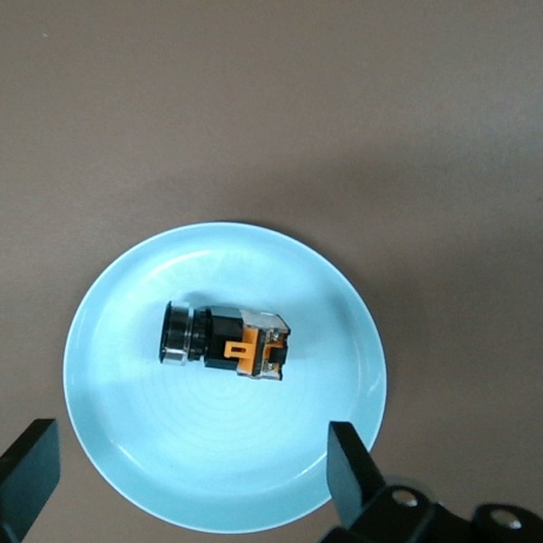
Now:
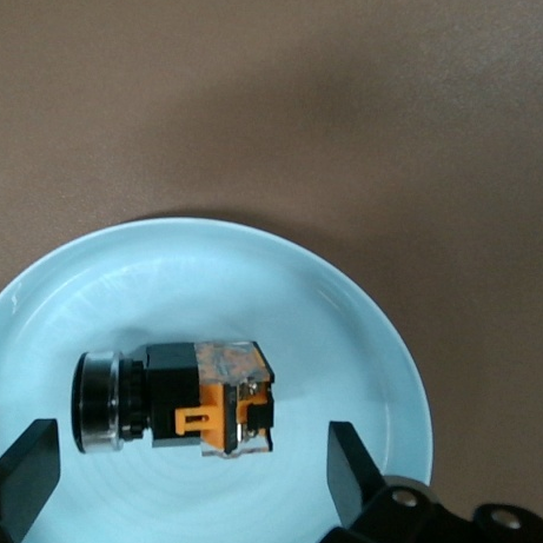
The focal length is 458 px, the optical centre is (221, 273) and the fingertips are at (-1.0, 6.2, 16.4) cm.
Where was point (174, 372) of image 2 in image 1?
[227, 319]
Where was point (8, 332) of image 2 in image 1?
[115, 284]
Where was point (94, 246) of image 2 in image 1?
[184, 235]
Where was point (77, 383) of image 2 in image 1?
[167, 317]
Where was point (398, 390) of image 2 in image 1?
[367, 353]
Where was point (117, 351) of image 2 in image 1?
[191, 303]
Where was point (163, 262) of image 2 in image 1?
[226, 252]
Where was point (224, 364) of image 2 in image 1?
[259, 320]
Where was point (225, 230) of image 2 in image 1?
[270, 236]
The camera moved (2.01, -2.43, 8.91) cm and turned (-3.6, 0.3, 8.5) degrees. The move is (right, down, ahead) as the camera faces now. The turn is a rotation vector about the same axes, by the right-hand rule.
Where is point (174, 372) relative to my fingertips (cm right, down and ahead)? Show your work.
Same point in image 1: (227, 319)
Lens distortion: small
With the camera's turn undone = (227, 319) rotated by (3.6, -0.3, -8.5) degrees = (229, 289)
Disparity in y = 289 - 372 = -83 px
Pixels from centre = 289 - 273 = 16 px
Depth = (focal length * move down - pixels from centre * move ahead) / disparity = (458 * (-2.43) - 16 * 8.91) / (-83) = (-1112.94 - 142.56) / (-83) = -1255.5 / (-83) = 15.1 cm
Right of the camera = (x - centre x) * depth / focal length = (174 - 221) * 15.1 / 458 = -1.5 cm
Down from the camera = (y - centre y) * depth / focal length = (372 - 273) * 15.1 / 458 = 3.3 cm
Offset = (right, down, depth) - fingertips = (-1.5, 3.3, 15.1) - (-1.0, 6.2, 16.4) = (-0.5, -2.9, -1.3) cm
Between the fingers? no
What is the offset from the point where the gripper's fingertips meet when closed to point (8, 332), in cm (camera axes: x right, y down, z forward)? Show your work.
Same point in image 1: (115, 284)
Lens distortion: small
With the camera's turn undone = (115, 284) rotated by (3.6, -0.3, -8.5) degrees = (113, 271)
Disparity in x = 113 - 8 = 105 px
Pixels from centre = 113 - 221 = -108 px
Depth = (focal length * move right - pixels from centre * move ahead) / disparity = (458 * 2.01 - (-108) * 8.91) / 105 = (920.58 - (-962.28)) / 105 = 1882.86 / 105 = 17.9 cm
Right of the camera = (x - centre x) * depth / focal length = (8 - 221) * 17.9 / 458 = -8.3 cm
Down from the camera = (y - centre y) * depth / focal length = (332 - 273) * 17.9 / 458 = 2.3 cm
Offset = (right, down, depth) - fingertips = (-8.3, 2.3, 17.9) - (-1.0, 6.2, 16.4) = (-7.3, -3.9, 1.5) cm
Between the fingers? no
